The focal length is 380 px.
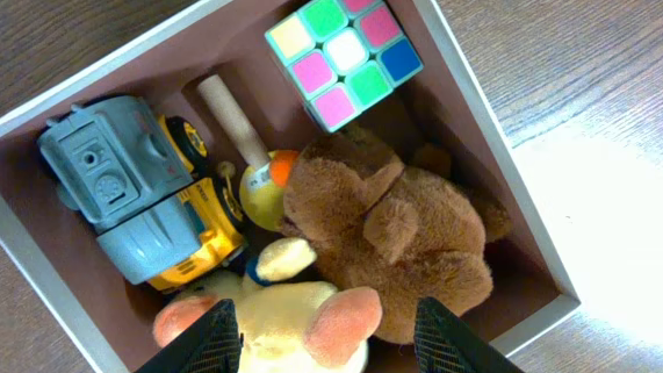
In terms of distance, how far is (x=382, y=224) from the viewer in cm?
16.7

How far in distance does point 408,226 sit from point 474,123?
5.6 cm

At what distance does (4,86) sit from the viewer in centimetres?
22.5

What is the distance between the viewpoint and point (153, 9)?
0.22 meters

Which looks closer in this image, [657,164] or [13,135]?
[13,135]

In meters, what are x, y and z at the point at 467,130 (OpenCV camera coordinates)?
(0.065, -0.027, 0.181)

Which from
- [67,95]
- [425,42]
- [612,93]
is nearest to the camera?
[67,95]

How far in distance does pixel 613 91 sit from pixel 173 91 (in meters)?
0.29

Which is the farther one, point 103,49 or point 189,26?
point 103,49

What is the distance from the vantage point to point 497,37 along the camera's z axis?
24.6 cm

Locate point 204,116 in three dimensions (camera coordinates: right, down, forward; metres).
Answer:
(-0.077, -0.042, 0.229)

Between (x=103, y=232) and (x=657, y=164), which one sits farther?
(x=657, y=164)

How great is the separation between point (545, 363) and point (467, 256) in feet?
0.60

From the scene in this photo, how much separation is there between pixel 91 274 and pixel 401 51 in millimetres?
178

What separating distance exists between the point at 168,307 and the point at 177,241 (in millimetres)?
39

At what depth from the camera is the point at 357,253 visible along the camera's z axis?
0.18 meters

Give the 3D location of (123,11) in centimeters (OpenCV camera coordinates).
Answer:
(-12.4, -10.5, 22.3)

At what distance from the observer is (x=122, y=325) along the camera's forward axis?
174 mm

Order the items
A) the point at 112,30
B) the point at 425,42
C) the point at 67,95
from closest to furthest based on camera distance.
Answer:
the point at 67,95, the point at 425,42, the point at 112,30

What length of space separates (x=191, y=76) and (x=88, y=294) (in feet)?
0.40

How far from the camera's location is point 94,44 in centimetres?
22.5

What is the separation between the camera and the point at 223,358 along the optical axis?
8.2 centimetres

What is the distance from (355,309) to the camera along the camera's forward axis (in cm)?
13.7
